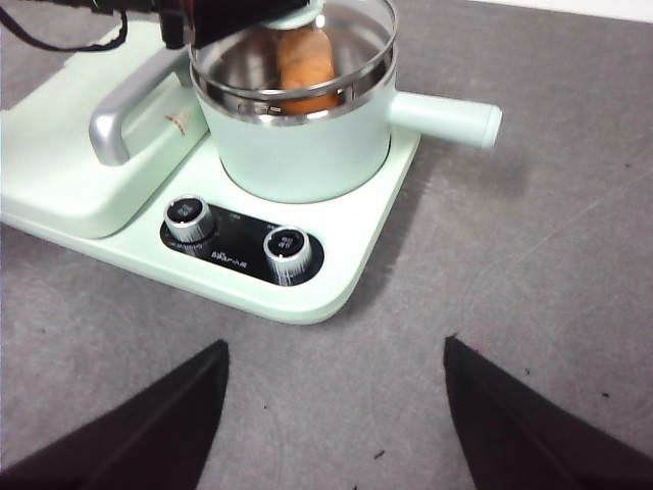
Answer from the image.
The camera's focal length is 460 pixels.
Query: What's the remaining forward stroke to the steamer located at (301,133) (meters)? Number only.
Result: 0.220
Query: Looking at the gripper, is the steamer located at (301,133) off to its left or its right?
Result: left
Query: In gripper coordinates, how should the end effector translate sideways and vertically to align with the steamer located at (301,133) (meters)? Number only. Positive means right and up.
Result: [-0.023, 0.028]
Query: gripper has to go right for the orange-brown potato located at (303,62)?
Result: no
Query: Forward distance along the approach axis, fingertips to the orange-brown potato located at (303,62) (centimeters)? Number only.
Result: 26.5
